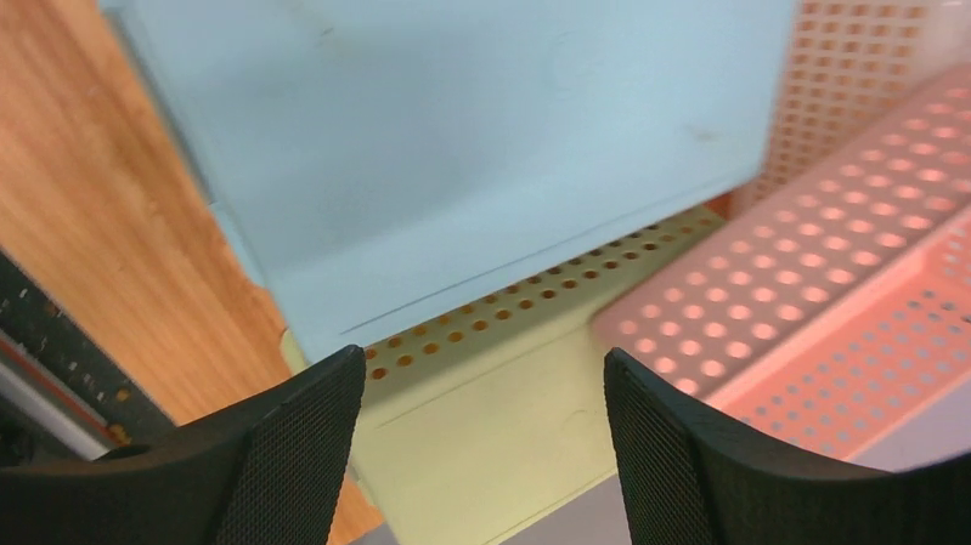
gripper has to go left to reach the pink basket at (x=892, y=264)?
[A] Yes
[B] No
[B] No
How far forward of the tool tip is the pink basket, along the tool axis?
[A] 0.08 metres
[B] 0.14 metres
[C] 0.04 metres
[D] 0.02 metres
[A] 0.08 metres
